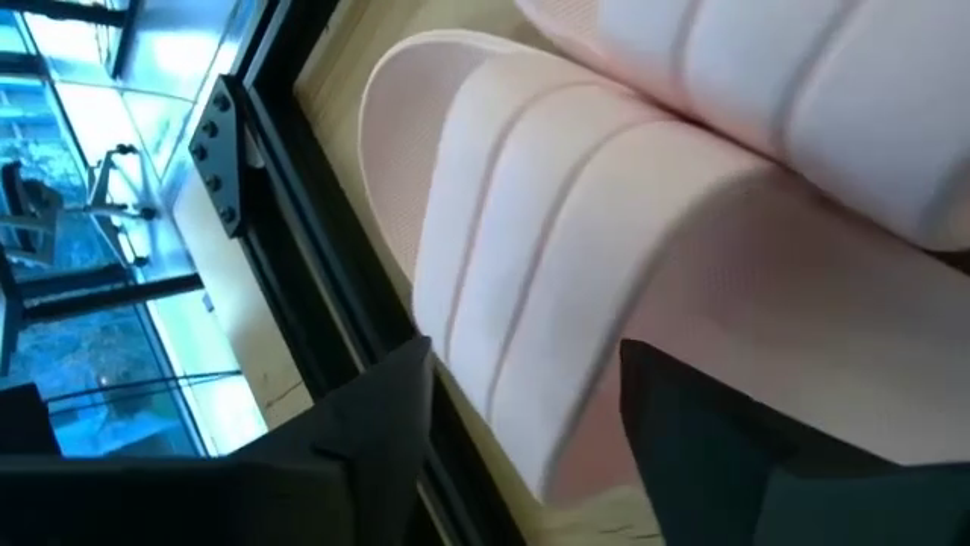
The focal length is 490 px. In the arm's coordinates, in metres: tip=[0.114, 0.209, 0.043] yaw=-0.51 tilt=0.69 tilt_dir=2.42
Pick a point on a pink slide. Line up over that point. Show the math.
Pink slide: at (591, 226)
Spot straight below the gripper: (534, 362)
Error right in the picture ≈ 0.014 m
Error up in the picture ≈ 0.032 m
Picture right, in the arm's axes = (cos(yaw), sin(yaw)) = (cos(-0.51), sin(-0.51)) = (0.873, -0.488)
Picture up, in the arm's axes = (-sin(yaw), cos(yaw)) = (0.488, 0.873)
Move = error right × picture right + error up × picture up = 0.014 × (0.873, -0.488) + 0.032 × (0.488, 0.873) = (0.028, 0.021) m
New position = tip + move = (0.114, 0.209) + (0.028, 0.021) = (0.142, 0.230) m
Distance to move = √(0.028² + 0.021²) = 0.035 m
Lined up to begin with (within 0.02 m)? 0.035 ≥ 0.02, so no
